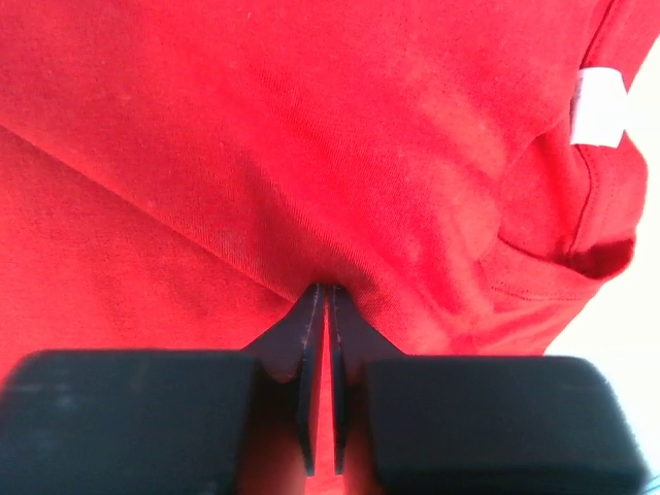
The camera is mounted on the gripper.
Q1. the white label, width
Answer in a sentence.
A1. I'd estimate 0.8in.

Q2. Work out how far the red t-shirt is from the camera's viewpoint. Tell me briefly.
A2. Maybe 4.6in.

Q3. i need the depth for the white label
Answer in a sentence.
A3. It's roughly 5.5in from the lens.

